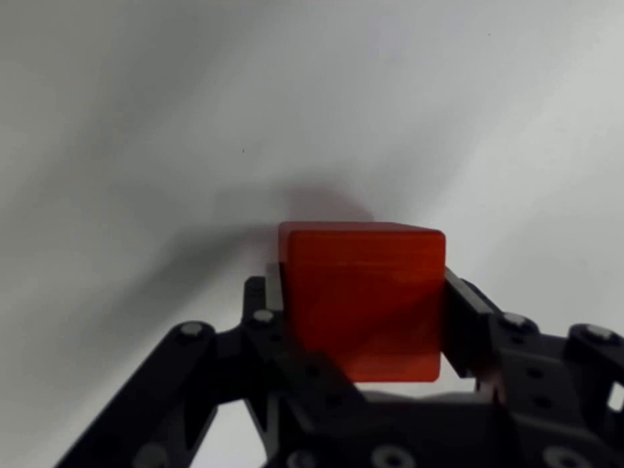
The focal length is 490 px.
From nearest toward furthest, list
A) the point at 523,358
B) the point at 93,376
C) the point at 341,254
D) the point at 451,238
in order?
the point at 523,358, the point at 341,254, the point at 93,376, the point at 451,238

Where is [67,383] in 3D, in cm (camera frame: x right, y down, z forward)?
(-10.6, 6.5, 20.4)

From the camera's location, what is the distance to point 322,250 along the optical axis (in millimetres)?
157

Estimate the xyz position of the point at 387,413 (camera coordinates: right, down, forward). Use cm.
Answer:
(1.4, 3.4, 9.2)

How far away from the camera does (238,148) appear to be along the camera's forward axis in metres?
0.204

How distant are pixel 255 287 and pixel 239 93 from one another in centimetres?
8.9

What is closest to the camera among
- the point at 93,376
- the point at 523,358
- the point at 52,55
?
the point at 523,358

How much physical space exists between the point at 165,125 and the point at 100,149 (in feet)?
0.093

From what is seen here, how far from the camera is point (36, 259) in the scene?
19.4 centimetres

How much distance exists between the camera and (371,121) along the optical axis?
0.213 metres

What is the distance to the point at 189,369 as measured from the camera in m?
0.104

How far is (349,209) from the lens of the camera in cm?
21.7

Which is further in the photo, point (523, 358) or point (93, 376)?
point (93, 376)

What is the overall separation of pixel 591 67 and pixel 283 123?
14.1 centimetres

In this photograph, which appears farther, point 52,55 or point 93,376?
point 93,376

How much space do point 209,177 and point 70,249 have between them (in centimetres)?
6.5

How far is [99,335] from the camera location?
0.203m

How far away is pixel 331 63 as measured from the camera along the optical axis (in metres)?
0.207

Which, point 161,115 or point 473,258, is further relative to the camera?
point 473,258

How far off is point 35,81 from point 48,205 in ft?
0.161

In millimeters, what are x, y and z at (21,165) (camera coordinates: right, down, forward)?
(-117, -28, 188)

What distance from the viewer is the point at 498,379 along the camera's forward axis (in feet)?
0.352

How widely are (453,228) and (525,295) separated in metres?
0.049
